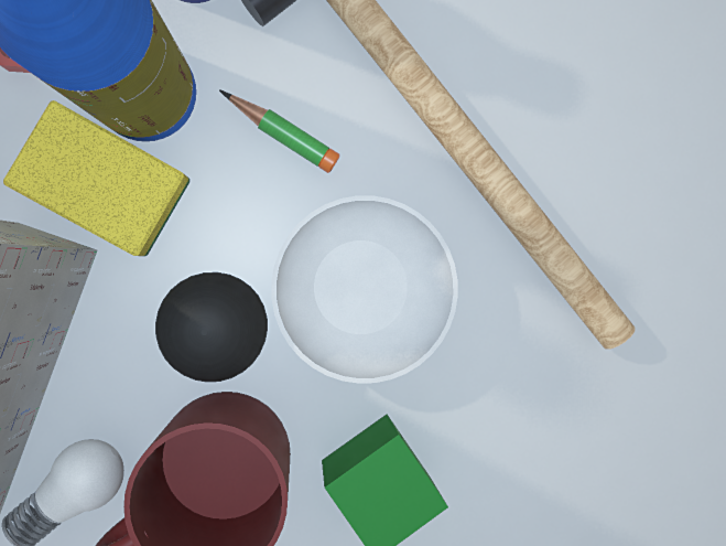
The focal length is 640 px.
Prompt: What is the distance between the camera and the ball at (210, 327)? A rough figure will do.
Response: 359 mm.

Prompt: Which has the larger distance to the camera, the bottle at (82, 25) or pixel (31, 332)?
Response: Pixel (31, 332).

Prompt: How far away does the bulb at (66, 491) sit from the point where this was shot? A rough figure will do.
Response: 377 mm.

